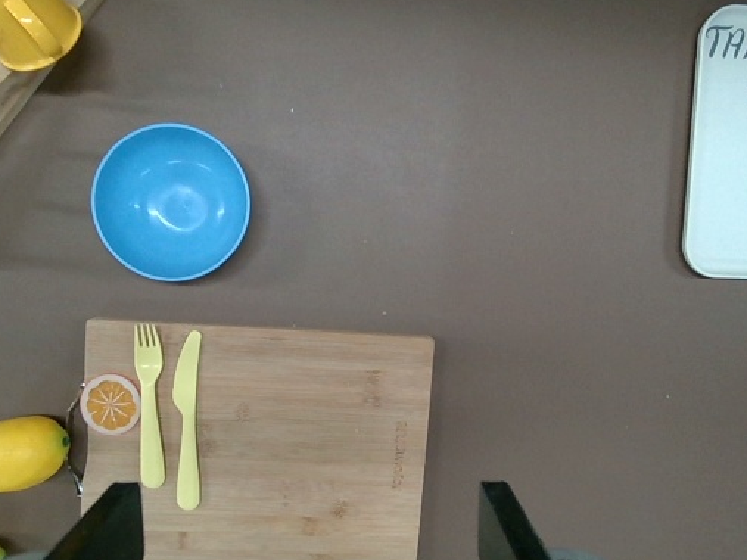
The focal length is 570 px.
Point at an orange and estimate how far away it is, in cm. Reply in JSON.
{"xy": [109, 404], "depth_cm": 53.3}
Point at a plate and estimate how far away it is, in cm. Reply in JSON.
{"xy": [171, 199], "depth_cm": 52.5}
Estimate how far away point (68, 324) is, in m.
0.541
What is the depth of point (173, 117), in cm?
53.2
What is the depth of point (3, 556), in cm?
53.8
